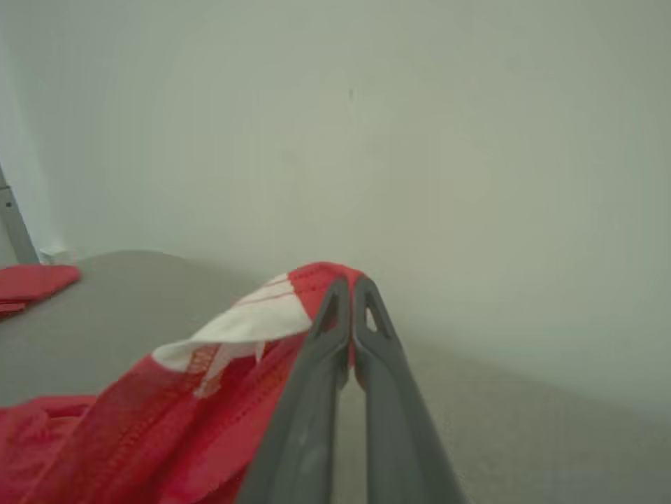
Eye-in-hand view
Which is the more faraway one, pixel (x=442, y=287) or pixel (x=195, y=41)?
pixel (x=195, y=41)

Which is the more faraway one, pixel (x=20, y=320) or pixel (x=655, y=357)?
pixel (x=20, y=320)

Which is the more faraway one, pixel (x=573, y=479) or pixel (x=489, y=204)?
pixel (x=489, y=204)

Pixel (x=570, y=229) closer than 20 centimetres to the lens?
nope

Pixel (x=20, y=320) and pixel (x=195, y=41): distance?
48.0 centimetres

